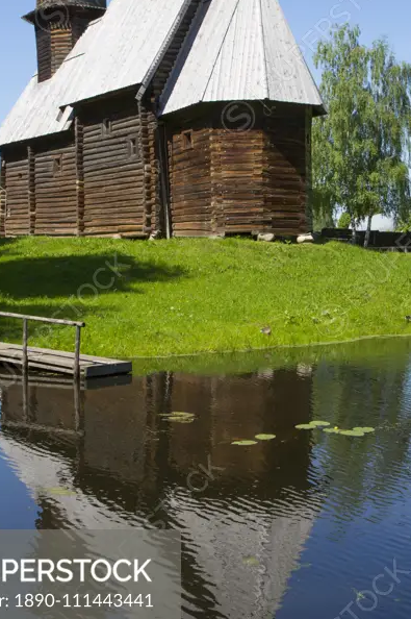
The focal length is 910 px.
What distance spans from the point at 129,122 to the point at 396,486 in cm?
2529

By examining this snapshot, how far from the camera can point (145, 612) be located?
6.65 meters

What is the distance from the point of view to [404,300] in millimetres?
23518

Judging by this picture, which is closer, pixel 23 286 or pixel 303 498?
pixel 303 498

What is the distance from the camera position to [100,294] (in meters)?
23.4

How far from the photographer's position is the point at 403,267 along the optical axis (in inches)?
1099

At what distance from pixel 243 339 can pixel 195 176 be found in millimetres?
12236

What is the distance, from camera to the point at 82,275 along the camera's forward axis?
25.4 meters

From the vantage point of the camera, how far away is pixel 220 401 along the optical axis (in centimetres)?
1381

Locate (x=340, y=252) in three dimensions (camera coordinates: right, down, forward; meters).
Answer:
(4.40, -1.85, 29.27)

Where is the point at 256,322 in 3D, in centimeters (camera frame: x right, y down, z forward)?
(117, 29, 2079)

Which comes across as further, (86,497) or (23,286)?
(23,286)

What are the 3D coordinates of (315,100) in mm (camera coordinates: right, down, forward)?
(3673, -6950, 29669)

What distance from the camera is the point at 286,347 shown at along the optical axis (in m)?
19.6

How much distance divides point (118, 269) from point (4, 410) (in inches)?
493

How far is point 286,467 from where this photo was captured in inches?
402

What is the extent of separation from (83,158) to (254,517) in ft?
96.5

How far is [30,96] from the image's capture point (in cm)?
4489

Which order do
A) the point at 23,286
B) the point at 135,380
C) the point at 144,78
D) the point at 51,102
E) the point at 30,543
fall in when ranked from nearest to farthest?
the point at 30,543 → the point at 135,380 → the point at 23,286 → the point at 144,78 → the point at 51,102

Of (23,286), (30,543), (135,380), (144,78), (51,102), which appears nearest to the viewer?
(30,543)

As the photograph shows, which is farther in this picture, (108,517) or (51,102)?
(51,102)

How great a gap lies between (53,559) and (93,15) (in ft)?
126

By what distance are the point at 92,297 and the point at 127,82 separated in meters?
11.7
